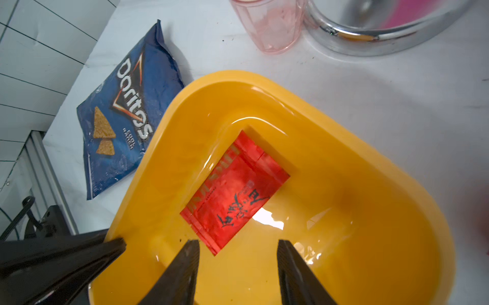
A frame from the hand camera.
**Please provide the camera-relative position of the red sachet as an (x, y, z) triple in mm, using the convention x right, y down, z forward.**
(7, 20, 147)

